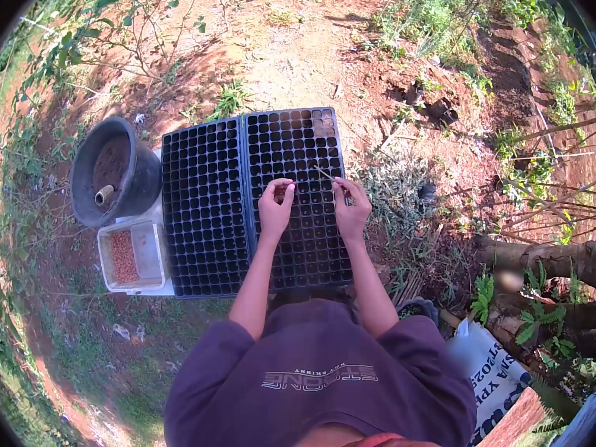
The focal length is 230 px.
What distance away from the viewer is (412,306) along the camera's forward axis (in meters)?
1.051

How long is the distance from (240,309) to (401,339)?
28.9cm

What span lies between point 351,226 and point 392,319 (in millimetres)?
204

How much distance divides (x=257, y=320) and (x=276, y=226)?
0.191 meters

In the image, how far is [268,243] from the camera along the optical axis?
45.5 centimetres

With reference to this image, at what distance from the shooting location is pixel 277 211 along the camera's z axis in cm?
46.5

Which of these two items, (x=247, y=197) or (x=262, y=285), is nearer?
(x=262, y=285)

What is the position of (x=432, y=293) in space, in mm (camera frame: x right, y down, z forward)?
(829, 430, 1188)

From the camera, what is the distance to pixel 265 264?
445 mm

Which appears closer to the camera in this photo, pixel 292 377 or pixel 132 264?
pixel 292 377

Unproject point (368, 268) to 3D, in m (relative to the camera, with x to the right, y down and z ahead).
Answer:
(0.142, 0.090, 0.439)

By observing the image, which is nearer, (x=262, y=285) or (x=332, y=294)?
(x=262, y=285)

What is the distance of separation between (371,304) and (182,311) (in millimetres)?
1302

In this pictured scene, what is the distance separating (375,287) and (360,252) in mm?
76

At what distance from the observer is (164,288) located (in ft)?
1.928

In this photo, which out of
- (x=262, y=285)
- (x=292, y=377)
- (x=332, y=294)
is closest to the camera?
(x=292, y=377)

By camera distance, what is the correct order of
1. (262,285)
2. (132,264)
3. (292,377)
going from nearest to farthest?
(292,377) → (262,285) → (132,264)

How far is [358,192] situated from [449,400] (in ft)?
1.282

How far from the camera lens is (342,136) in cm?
130.2

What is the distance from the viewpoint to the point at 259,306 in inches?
16.26

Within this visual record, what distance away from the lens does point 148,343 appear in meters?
1.215

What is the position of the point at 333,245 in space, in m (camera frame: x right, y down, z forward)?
(0.106, 0.066, 0.673)

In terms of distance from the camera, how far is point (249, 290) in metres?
0.414
